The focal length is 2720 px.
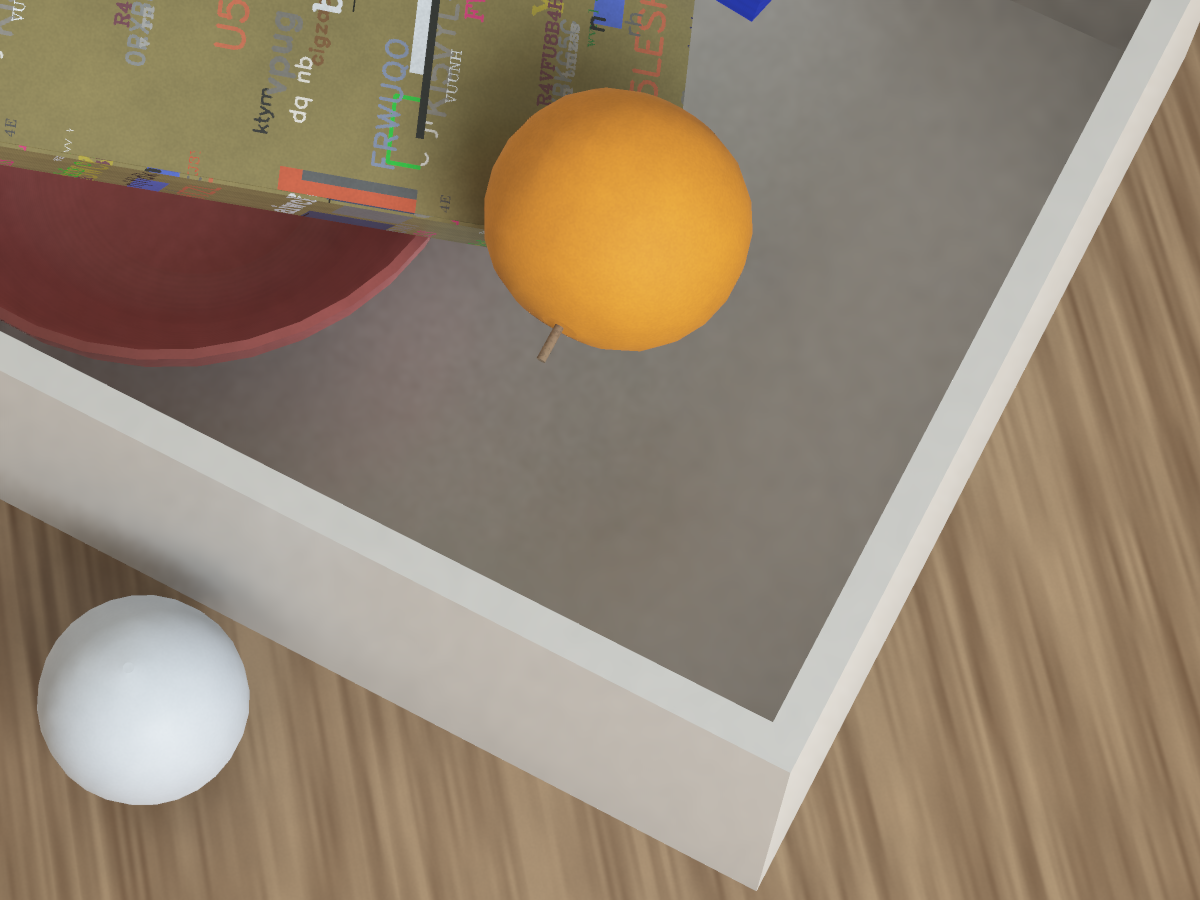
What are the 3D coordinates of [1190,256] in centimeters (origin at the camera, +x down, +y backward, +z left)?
(-5.9, -82.5, -17.9)

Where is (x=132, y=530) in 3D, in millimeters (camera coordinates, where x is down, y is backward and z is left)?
(22, -746, 128)

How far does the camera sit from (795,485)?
0.792 metres

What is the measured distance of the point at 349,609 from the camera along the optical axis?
0.705 metres

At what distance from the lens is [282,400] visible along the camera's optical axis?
800mm

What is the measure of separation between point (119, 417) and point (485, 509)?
147mm

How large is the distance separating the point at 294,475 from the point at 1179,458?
0.259 m

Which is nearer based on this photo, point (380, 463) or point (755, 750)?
point (755, 750)

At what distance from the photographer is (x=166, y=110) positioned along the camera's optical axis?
70.1cm

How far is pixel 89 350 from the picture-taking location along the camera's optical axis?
29.20 inches

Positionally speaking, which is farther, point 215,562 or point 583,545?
point 583,545

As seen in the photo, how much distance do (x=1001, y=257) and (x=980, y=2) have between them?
0.089 metres

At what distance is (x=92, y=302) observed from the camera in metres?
0.797

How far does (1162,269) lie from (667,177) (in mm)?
214

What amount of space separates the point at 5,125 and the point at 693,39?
0.246 meters

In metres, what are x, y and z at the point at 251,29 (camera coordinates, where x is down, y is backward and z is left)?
(-0.110, -0.710, 0.091)

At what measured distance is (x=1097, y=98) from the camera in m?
0.842

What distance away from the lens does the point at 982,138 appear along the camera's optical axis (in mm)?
836

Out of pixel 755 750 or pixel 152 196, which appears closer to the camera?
pixel 755 750

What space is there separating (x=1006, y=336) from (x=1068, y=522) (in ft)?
0.411

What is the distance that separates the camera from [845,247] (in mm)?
821

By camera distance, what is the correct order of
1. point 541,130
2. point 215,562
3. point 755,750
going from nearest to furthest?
point 755,750, point 541,130, point 215,562

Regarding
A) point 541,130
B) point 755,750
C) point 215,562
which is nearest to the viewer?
point 755,750
